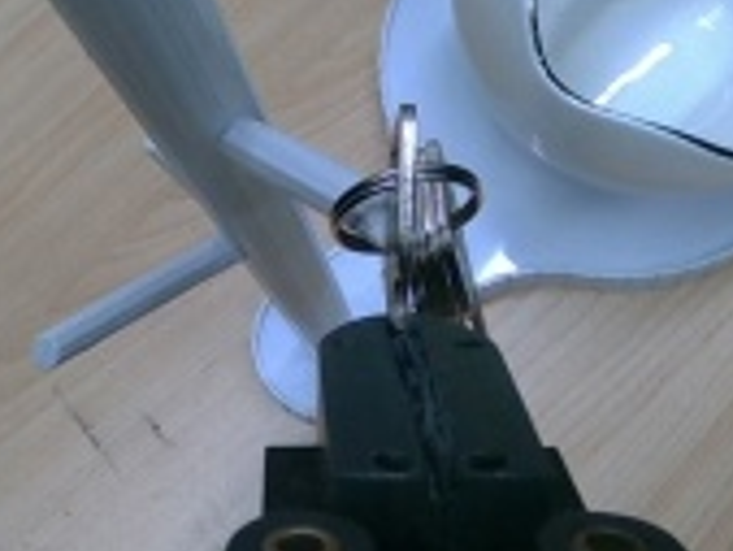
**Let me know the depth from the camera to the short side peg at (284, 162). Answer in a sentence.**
From the lens, the short side peg at (284, 162) is about 14 cm away.

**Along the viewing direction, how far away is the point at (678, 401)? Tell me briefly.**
The point at (678, 401) sits 33 cm from the camera.

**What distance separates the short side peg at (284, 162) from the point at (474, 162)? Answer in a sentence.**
In the real scene, the short side peg at (284, 162) and the point at (474, 162) are separated by 21 cm, point to point.

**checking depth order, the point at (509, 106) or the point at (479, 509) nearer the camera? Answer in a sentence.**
Of the point at (509, 106) and the point at (479, 509), the one in front from the camera's view is the point at (479, 509).

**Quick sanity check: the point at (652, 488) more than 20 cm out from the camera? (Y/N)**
Y

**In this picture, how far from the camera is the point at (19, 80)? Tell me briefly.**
The point at (19, 80) is at a depth of 38 cm.

